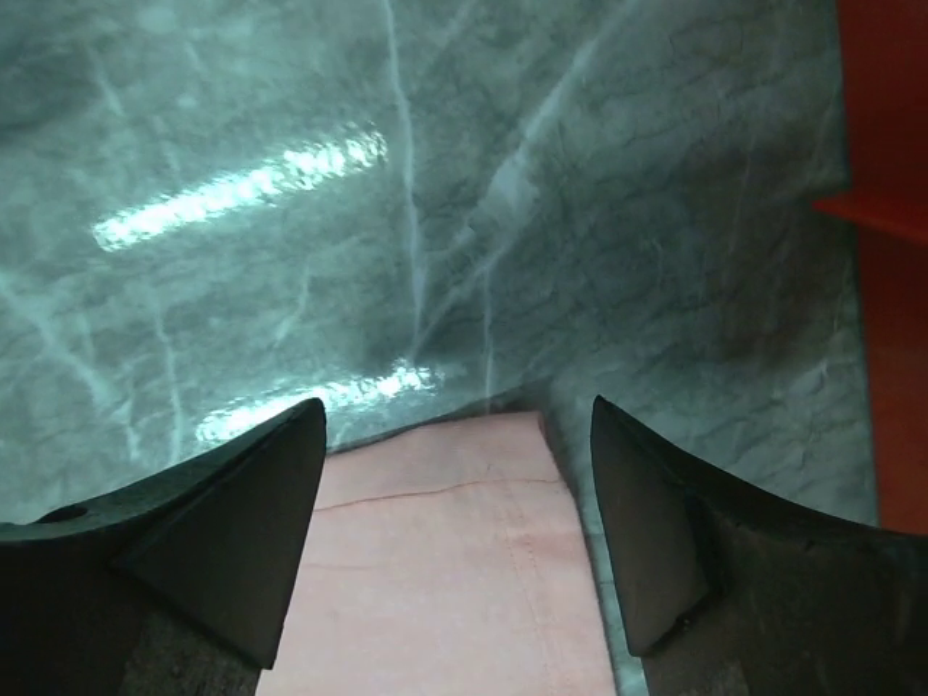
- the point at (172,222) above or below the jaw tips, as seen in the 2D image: above
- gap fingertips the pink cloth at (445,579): 8 cm
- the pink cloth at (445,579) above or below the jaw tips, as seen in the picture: below
